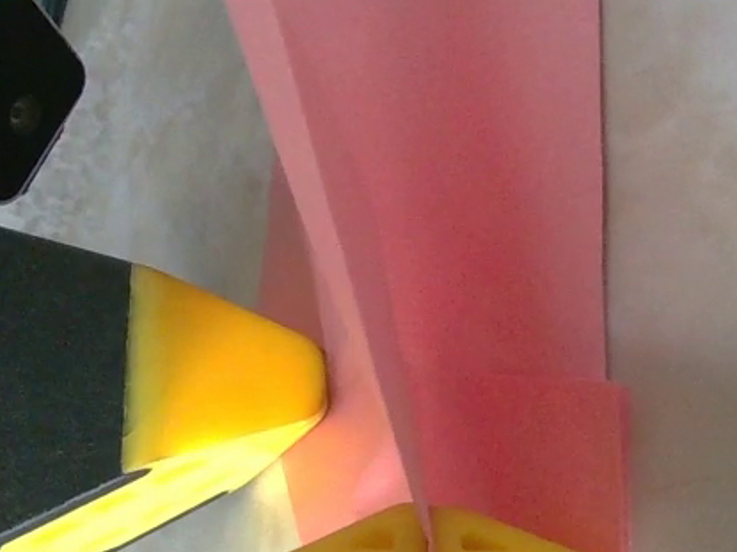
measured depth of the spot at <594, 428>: 8.9 cm.
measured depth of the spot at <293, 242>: 15.9 cm.
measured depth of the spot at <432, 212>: 12.1 cm.
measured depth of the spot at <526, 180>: 10.5 cm.
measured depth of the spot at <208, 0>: 23.6 cm.
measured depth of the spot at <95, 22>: 37.0 cm.
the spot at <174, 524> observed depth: 18.6 cm.
